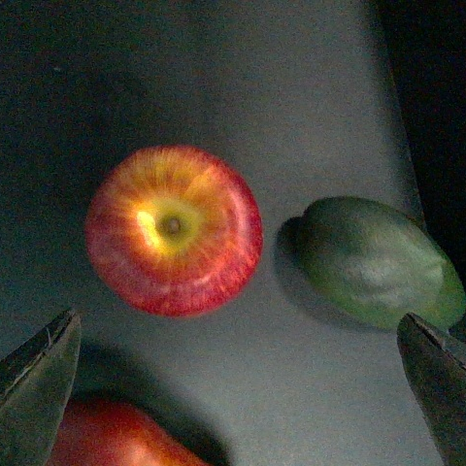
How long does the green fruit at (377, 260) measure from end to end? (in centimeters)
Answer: around 9.1 centimeters
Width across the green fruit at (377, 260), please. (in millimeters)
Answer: around 56 millimeters
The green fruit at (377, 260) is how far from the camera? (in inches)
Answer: around 7.1 inches
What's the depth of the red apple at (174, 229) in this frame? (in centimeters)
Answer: around 15.7 centimeters
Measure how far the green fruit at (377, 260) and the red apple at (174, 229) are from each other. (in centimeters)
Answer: around 9.6 centimeters
